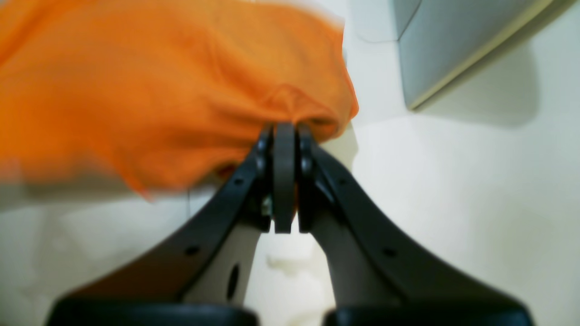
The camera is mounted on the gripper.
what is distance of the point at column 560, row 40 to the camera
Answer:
roughly 12.5 inches
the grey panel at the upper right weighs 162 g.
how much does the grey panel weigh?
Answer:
162 g
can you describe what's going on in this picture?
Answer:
a black gripper reaches in from the bottom of the view, with its tips at the edge of a rumpled orange cloth. the cloth lies on a pale, whitish surface, and a grey panel-like object sits at the upper right. parts of the view are blurry.
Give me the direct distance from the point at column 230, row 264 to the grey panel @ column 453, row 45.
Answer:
roughly 10.1 inches
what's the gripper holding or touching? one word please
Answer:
cloth
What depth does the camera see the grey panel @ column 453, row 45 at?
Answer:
roughly 8.6 inches
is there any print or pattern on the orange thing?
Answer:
no, it looks plain orange with no visible print.
